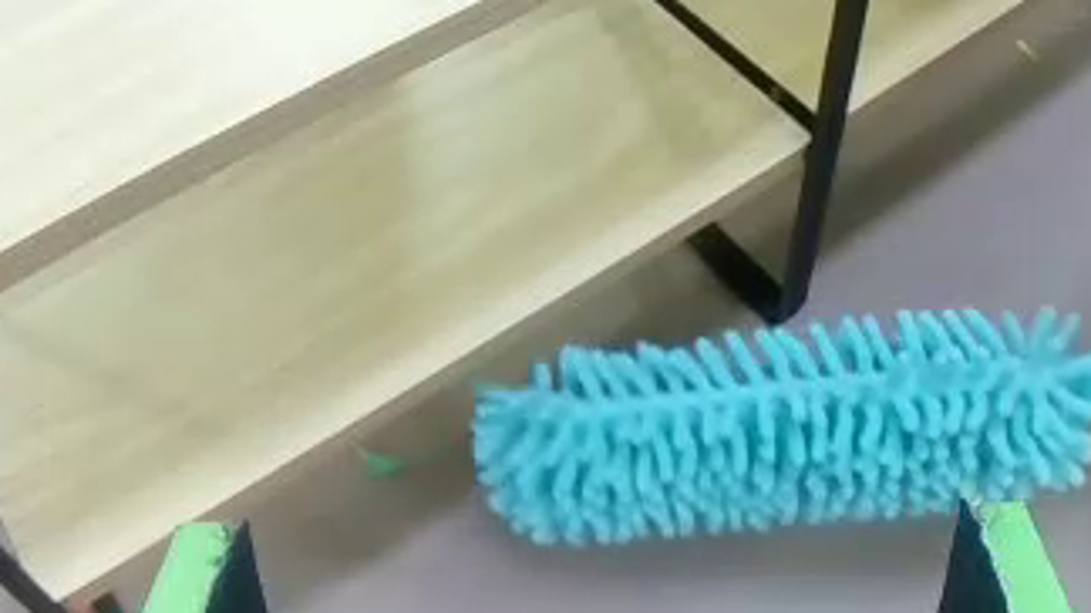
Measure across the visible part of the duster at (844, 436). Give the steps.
Real span ≈ 9.0 cm
Edge pixels: (833, 325), (853, 522)
Span in the image = √((853 − 833)² + (522 − 325)²) = 198 px
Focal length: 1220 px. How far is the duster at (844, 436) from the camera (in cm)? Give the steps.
Distance = focal length × real span ÷ span in the image = 1220 × 9.0 ÷ 198 = 55.5 cm
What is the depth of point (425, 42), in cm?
37.3
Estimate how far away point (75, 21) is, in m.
0.377
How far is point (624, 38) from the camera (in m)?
0.620
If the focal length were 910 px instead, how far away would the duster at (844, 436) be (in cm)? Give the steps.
Distance = focal length × real span ÷ span in the image = 910 × 9.0 ÷ 198 = 41.4 cm
